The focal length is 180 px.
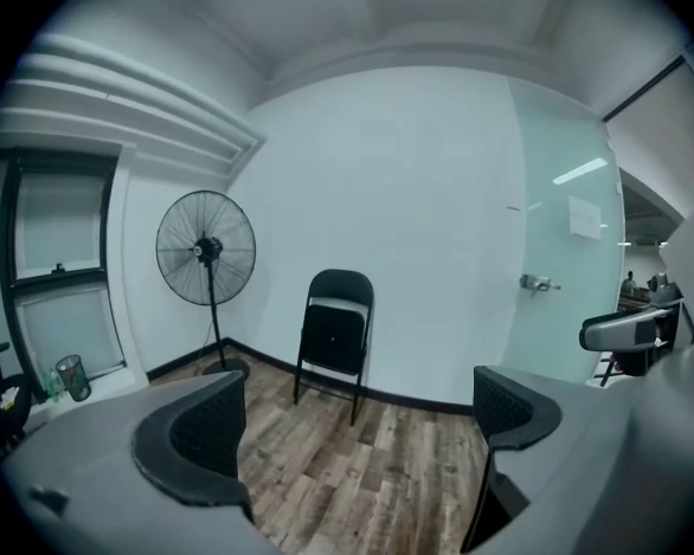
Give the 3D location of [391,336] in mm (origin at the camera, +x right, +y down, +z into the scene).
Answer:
(281, 379, 1081)

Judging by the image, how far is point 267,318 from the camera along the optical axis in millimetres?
1469

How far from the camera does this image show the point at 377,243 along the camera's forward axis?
1.062 meters

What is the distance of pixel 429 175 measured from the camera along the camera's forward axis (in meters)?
0.905

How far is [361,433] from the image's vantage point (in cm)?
86.5

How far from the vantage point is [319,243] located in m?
1.207

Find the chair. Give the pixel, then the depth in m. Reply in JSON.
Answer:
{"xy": [333, 335], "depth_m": 1.090}

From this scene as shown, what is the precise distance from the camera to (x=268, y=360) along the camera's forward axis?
152.1 cm

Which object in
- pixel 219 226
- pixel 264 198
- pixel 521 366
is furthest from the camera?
pixel 264 198

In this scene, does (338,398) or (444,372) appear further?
(338,398)

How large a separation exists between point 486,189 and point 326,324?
125.5cm

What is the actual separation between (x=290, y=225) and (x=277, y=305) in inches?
25.20

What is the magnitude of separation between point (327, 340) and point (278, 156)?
4.788 feet

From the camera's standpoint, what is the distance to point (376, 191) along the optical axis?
1.031m

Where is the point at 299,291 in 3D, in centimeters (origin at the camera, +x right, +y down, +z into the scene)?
(-35.5, 10.4, 130.6)

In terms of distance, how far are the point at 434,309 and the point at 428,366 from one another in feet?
1.280

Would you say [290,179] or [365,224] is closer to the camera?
[365,224]

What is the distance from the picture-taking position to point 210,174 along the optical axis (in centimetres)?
135.8
